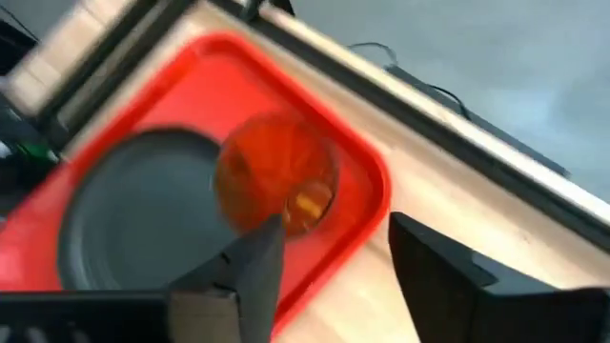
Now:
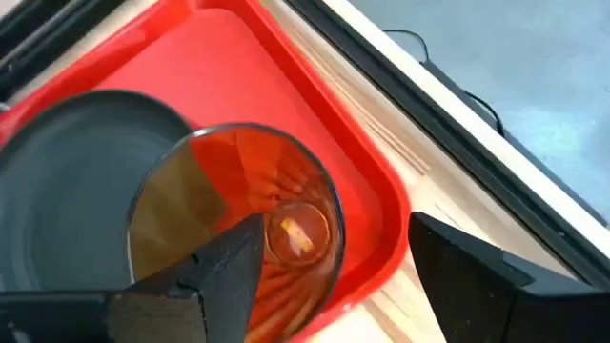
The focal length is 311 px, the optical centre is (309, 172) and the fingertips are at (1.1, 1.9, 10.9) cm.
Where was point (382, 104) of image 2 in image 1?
[359, 104]
